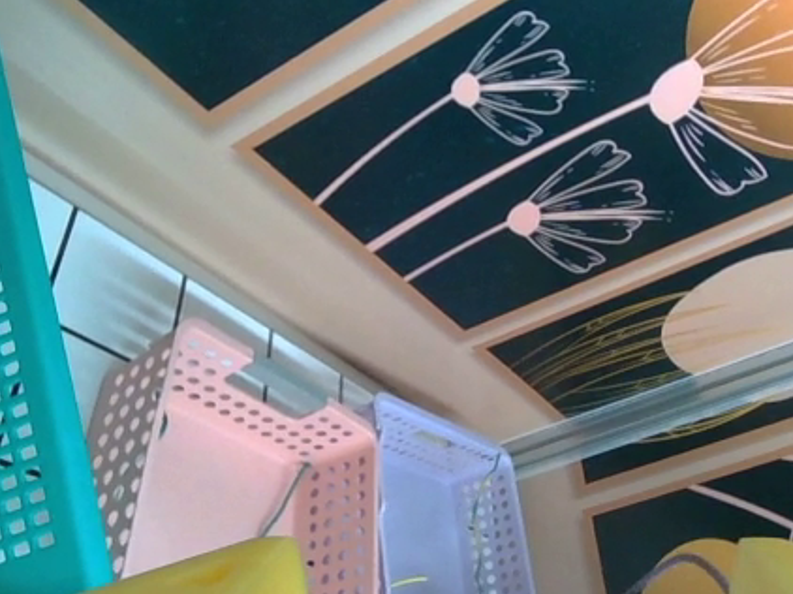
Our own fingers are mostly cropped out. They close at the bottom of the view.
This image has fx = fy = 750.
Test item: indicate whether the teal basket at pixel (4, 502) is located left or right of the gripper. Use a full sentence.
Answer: Aligning the TCP with the teal basket requires a shift to the left.
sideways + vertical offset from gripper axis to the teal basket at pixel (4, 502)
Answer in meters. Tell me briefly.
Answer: The gripper should go 0.241m to the left and 0.169m down.
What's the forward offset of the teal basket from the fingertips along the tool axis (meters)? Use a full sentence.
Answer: The remaining forward travel before the fingers are even with the teal basket is 0.200m.
